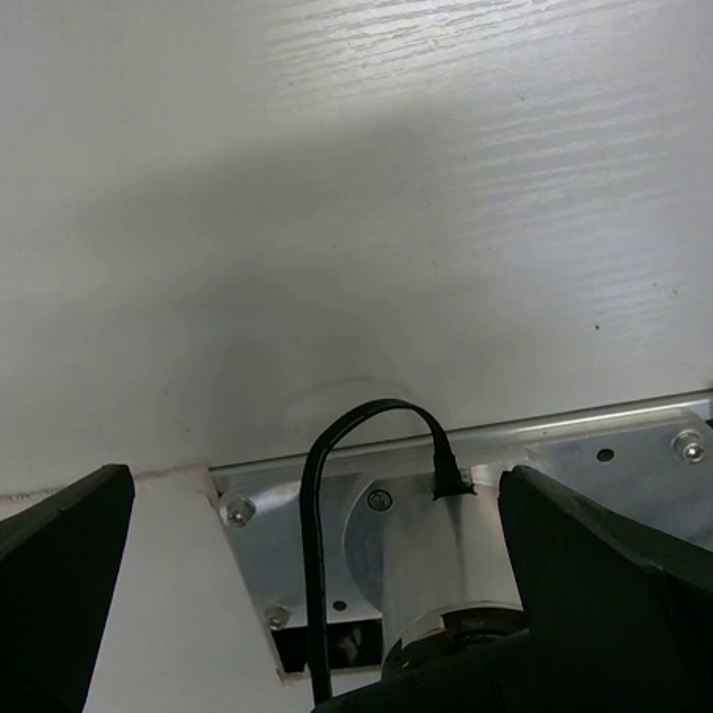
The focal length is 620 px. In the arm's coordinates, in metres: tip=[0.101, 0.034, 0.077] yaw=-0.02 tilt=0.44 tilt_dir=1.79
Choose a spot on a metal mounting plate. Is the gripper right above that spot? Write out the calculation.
Metal mounting plate: at (616, 454)
Spot straight below the gripper: (343, 334)
Gap right in the image ≈ 0.105 m
Gap up in the image ≈ -0.041 m
Image right, in the arm's axes = (cos(yaw), sin(yaw)) = (cos(-0.02), sin(-0.02)) = (1.000, -0.020)
Image up, in the arm's axes = (-sin(yaw), cos(yaw)) = (0.020, 1.000)
Move = gap right · image right + gap up · image up = 0.105 · (1.000, -0.020) + (-0.041) · (0.020, 1.000) = (0.104, -0.043) m
Goal = tip + move = (0.101, 0.034) + (0.104, -0.043) = (0.205, -0.009) m
Distance to move = √(0.104² + (-0.043)²) = 0.113 m
Lined up (within 0.02 m)? 0.113 ≥ 0.02, so no
